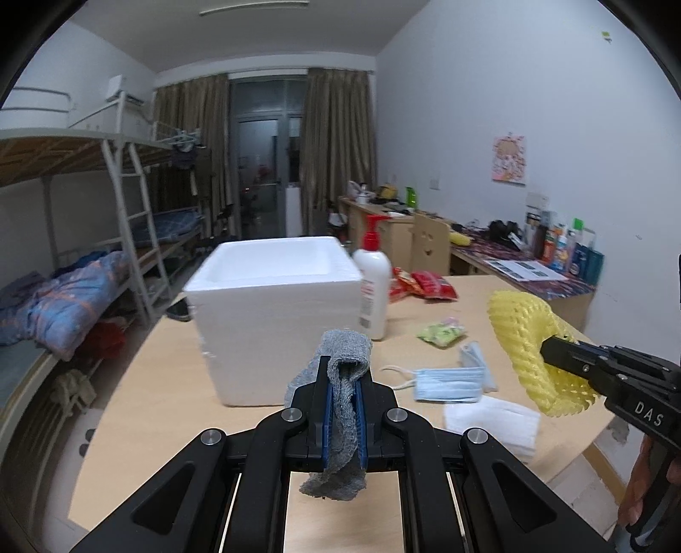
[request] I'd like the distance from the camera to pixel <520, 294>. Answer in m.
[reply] About 0.167 m from the camera.
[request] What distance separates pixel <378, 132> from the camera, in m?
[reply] It's roughly 3.169 m from the lens.
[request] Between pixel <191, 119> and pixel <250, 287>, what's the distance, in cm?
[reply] I get 397.7 cm.
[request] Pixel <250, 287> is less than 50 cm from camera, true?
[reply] yes
